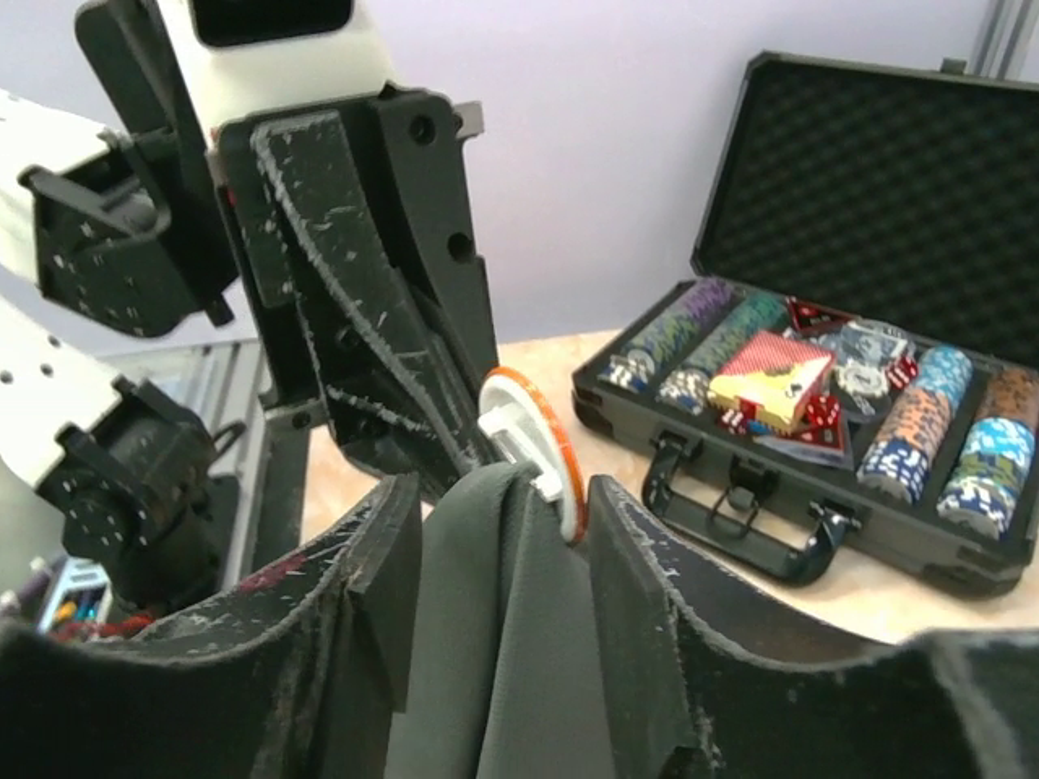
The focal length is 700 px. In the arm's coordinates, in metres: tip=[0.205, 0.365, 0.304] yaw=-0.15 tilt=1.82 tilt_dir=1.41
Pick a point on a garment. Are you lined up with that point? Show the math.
Garment: pixel (502, 718)
Going straight down, the gripper lands at: (501, 509)
Error right in the image ≈ 0.000 m
Error up in the image ≈ -0.031 m
Image right, in the arm's axes = (cos(yaw), sin(yaw)) = (cos(-0.15), sin(-0.15)) = (0.989, -0.149)
Image up, in the arm's axes = (-sin(yaw), cos(yaw)) = (0.149, 0.989)
Move = error right · image right + error up · image up = 0.000 · (0.989, -0.149) + (-0.031) · (0.149, 0.989) = (-0.005, -0.031) m
Goal = tip + move = (0.205, 0.365) + (-0.005, -0.031) = (0.200, 0.334) m
Length of the move = √((-0.005)² + (-0.031)²) = 0.031 m
Lined up (within 0.02 m)? 0.031 ≥ 0.02, so no
